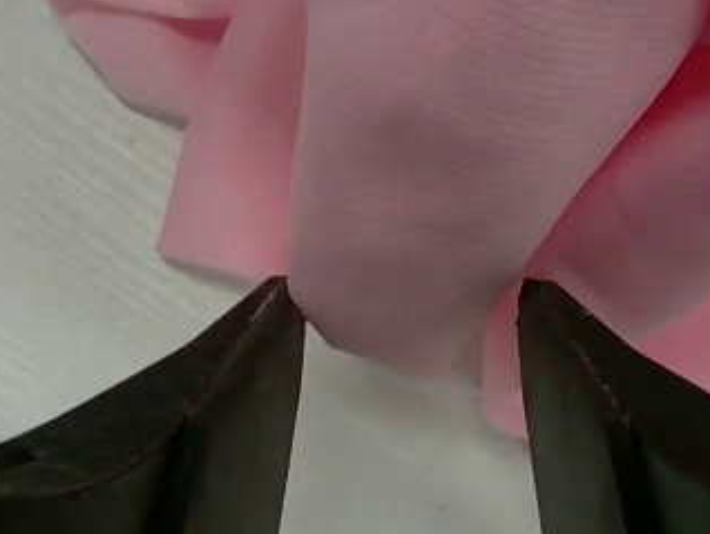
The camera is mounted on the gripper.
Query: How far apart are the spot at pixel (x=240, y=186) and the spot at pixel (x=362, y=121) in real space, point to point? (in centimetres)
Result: 8.2 centimetres.
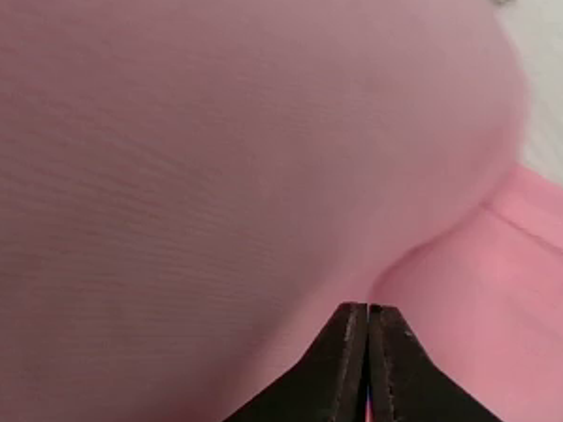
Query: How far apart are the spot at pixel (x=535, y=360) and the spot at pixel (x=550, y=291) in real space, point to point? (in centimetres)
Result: 2.1 centimetres.
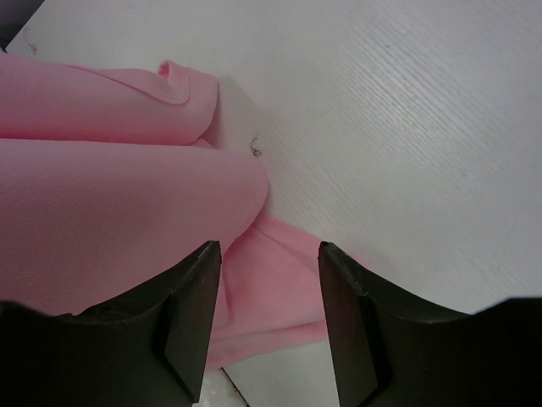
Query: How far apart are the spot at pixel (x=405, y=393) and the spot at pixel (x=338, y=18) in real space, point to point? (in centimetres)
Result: 27.7 centimetres.
